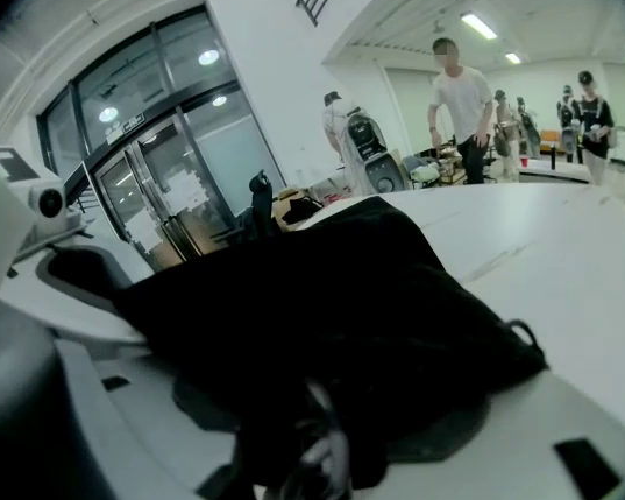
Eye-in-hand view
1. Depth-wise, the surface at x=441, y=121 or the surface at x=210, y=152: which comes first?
The surface at x=210, y=152
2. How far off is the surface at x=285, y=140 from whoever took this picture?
2.09 meters
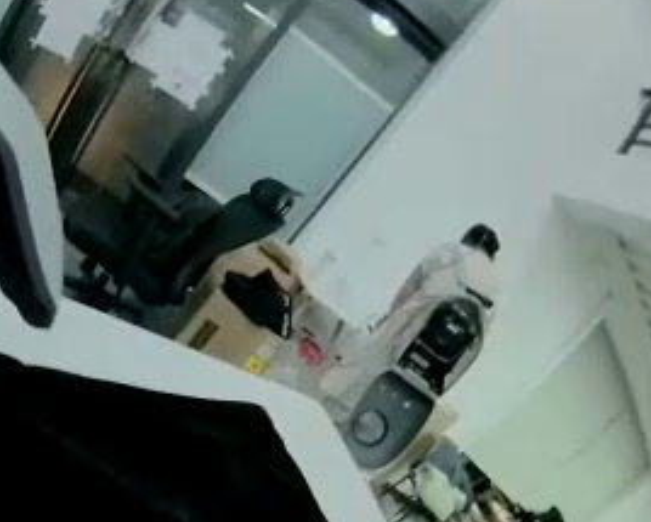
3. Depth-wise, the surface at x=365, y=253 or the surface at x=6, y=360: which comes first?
The surface at x=6, y=360
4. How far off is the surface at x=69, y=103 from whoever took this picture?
2.08 meters
